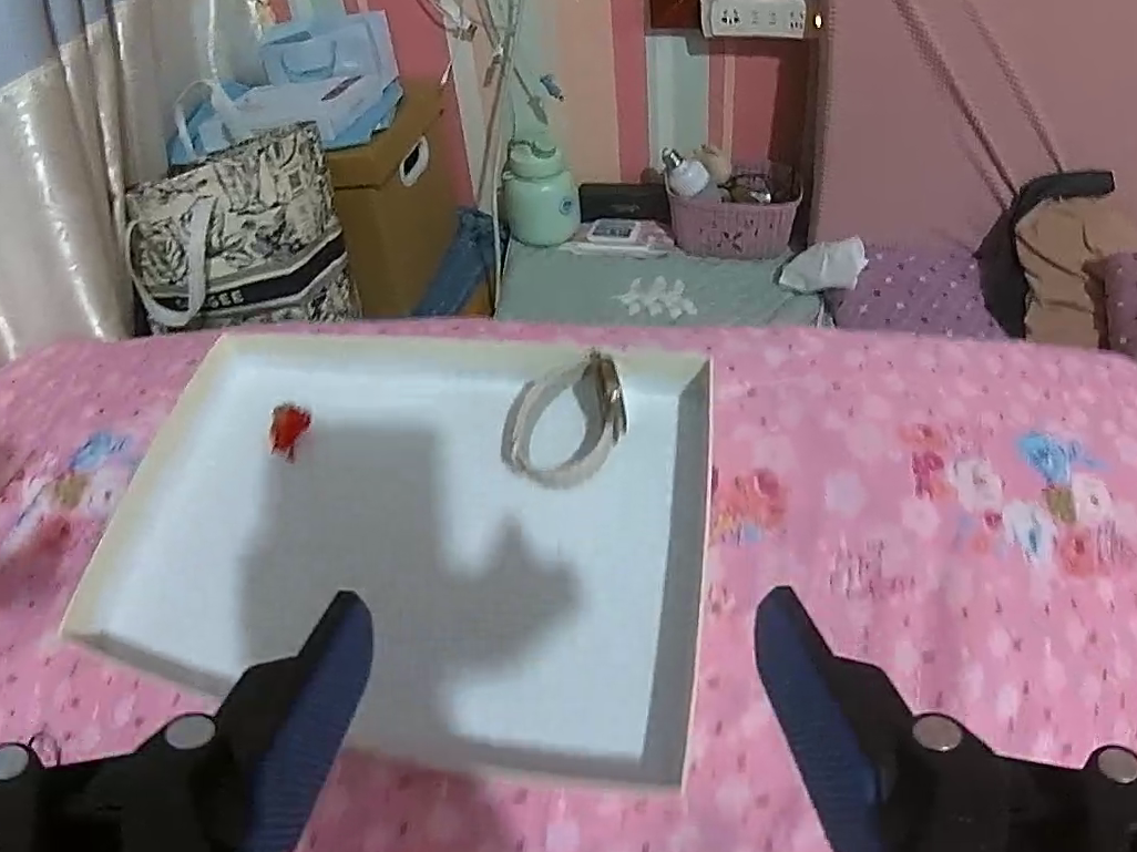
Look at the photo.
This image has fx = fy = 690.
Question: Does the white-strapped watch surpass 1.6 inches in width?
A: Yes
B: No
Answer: A: Yes

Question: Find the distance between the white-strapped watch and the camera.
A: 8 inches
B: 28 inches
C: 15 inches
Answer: C: 15 inches

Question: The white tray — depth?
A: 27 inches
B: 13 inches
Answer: B: 13 inches

